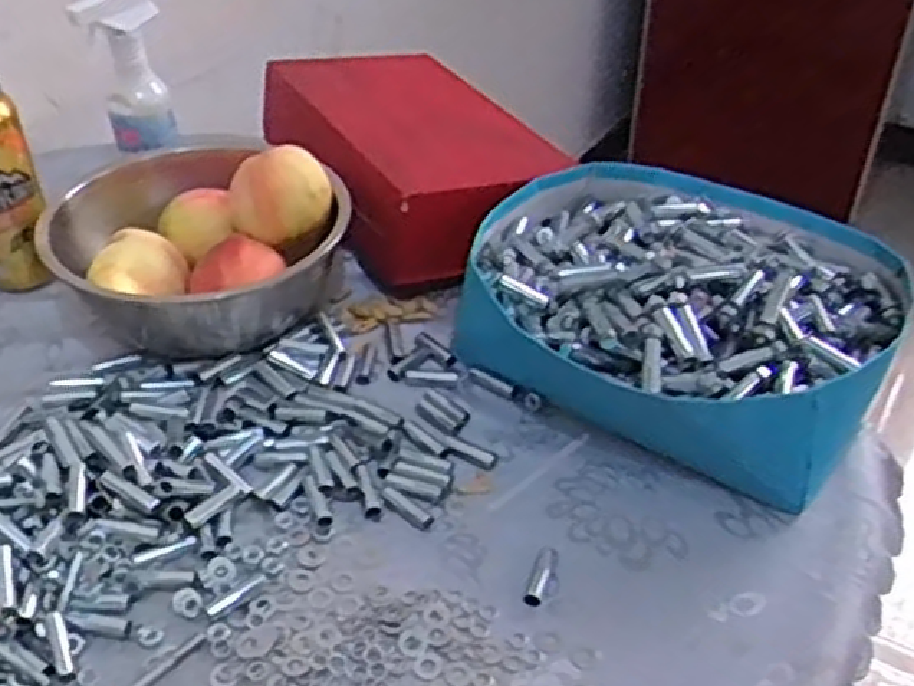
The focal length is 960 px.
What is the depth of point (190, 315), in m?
0.71
